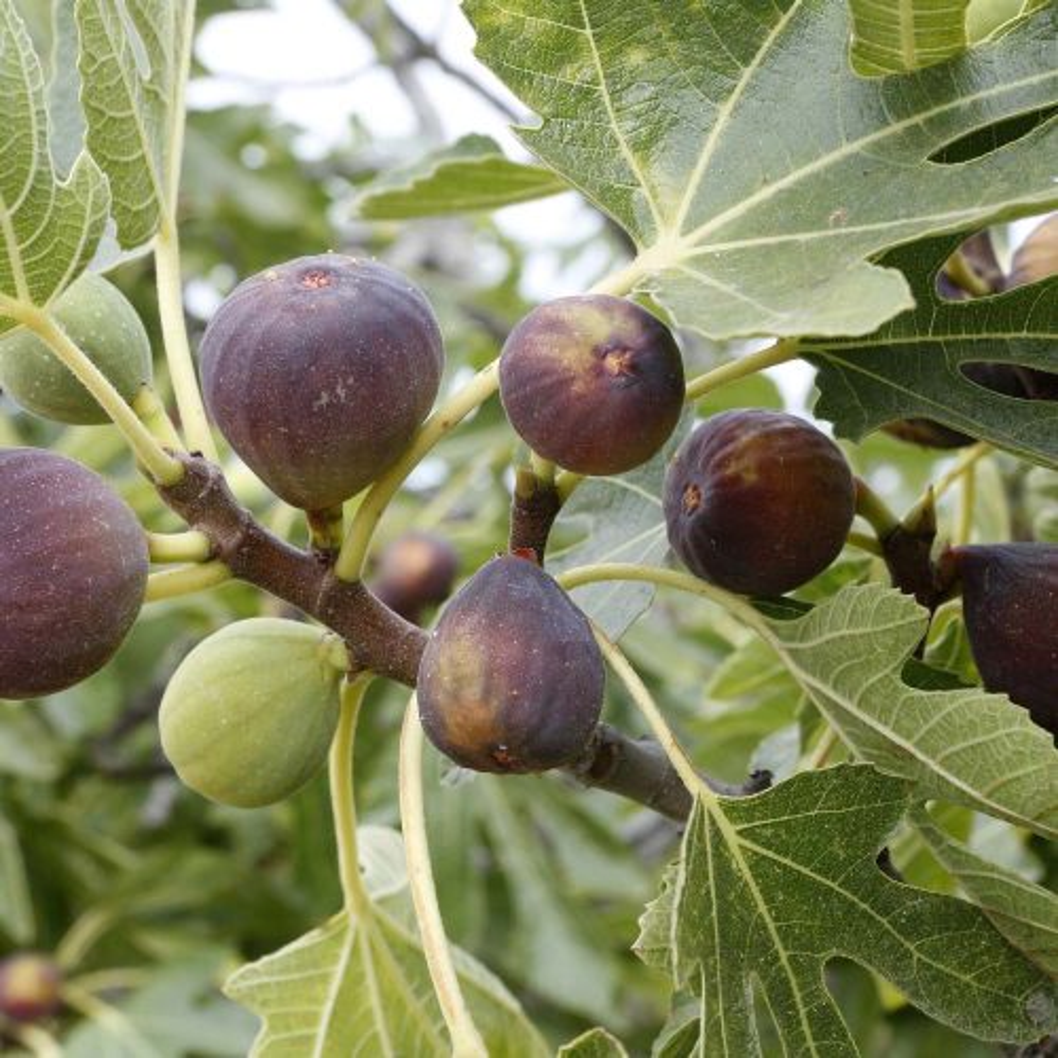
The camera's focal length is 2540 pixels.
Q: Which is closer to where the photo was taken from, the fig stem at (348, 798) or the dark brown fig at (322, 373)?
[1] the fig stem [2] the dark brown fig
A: 2
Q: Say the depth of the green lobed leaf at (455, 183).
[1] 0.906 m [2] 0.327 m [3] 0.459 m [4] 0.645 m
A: 4
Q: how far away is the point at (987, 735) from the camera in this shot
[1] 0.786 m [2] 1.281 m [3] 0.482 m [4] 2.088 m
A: 3
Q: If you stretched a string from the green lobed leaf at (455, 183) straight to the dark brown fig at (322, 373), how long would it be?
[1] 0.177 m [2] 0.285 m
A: 1
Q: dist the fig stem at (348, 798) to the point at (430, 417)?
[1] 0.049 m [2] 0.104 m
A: 2
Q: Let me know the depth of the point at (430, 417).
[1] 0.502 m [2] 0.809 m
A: 1
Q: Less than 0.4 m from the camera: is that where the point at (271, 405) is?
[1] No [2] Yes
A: 1
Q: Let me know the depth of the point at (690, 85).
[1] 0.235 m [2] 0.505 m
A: 2
